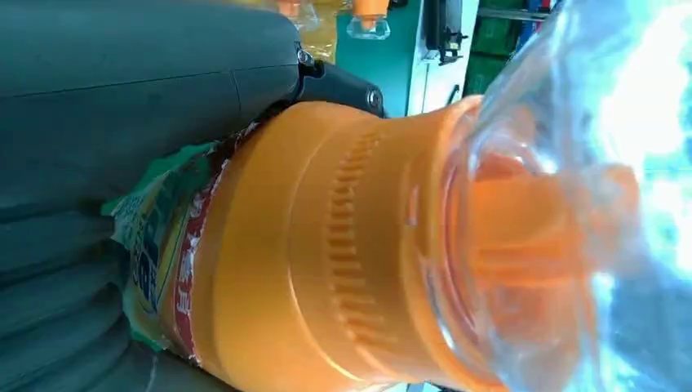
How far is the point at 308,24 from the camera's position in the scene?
0.37 meters
